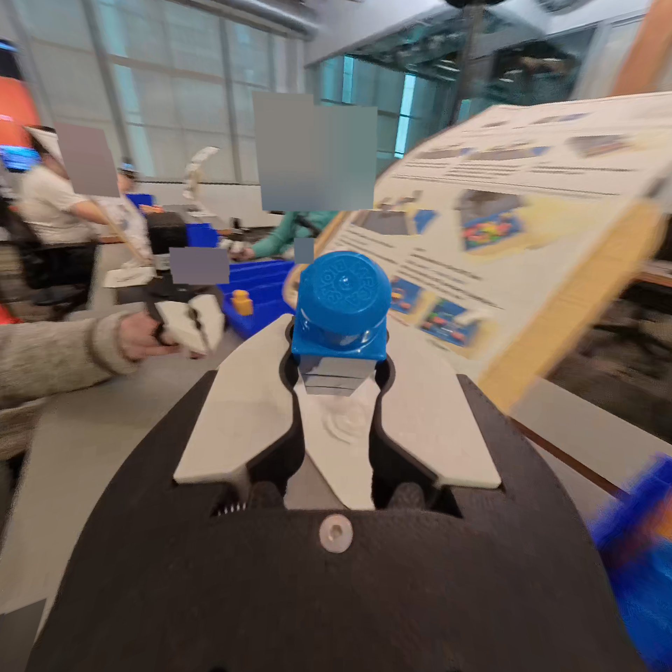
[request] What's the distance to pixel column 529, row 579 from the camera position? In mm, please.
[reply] 45
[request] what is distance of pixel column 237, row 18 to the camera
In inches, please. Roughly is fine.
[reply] 152
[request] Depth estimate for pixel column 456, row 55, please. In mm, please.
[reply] 4133
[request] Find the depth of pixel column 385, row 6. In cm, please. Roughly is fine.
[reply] 307
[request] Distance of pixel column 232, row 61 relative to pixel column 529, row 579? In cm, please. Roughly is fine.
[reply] 590
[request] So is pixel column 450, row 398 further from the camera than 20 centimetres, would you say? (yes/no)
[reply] no
